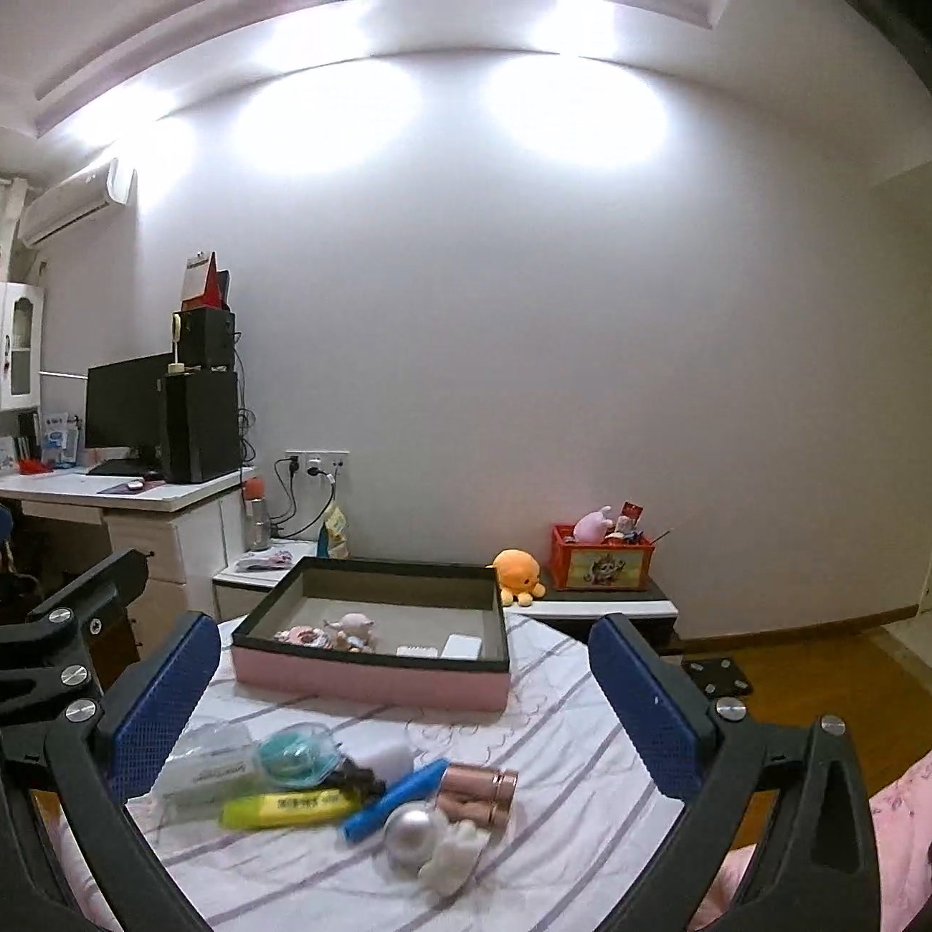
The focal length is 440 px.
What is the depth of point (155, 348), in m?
1.621
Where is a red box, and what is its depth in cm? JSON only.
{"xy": [591, 568], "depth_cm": 128.7}
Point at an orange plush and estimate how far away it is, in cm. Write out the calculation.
Position in the image: (515, 568)
Edge pixels: (509, 549), (527, 605)
Span in pixels = sqrt((527 - 509)^2 + (605 - 549)^2) = 59 px
Real span ≈ 17.5 cm
Distance = focal length * real span / span in pixels = 440 * 17.5 / 59 = 130.5 cm
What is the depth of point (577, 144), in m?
1.178
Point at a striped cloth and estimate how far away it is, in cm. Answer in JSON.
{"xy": [591, 816], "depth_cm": 23.6}
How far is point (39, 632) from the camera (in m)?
0.084
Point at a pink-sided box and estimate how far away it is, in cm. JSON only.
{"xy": [416, 603], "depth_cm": 60.1}
